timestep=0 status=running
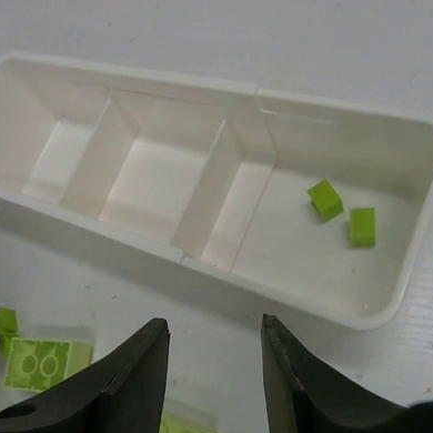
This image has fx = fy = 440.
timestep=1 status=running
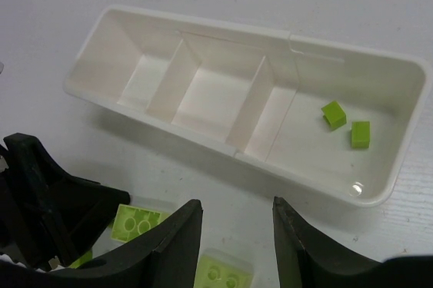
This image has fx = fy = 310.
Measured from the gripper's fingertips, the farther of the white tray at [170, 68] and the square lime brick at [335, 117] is the white tray.
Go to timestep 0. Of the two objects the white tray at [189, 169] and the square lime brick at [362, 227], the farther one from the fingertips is the white tray.
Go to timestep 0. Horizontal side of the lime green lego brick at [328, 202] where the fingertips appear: left
